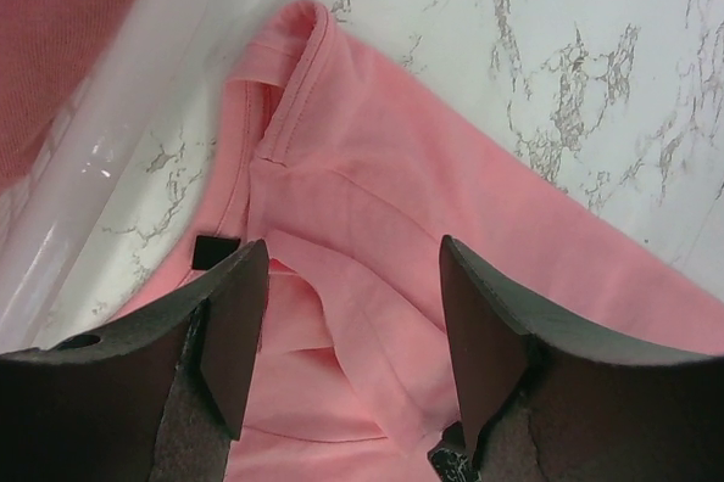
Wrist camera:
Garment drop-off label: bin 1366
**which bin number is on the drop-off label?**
The label says bin 1366.

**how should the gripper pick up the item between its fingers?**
Pinch a raised fold and lift gently.

**Is the point at (307, 34) within 10 millimeters of the gripper's line of approach?**
No

**From the tips of the fingers, how far forward along the approach axis is the point at (307, 34)? Use mm.**
It's 114 millimeters.

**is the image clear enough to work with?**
Yes, it's a bit soft and grainy, but the main shapes are easy to make out.

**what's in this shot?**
A crumpled pink fabric item lies on a white marble-patterned surface between two dark gripper fingers, with a translucent plastic edge and more reddish cloth at the left.

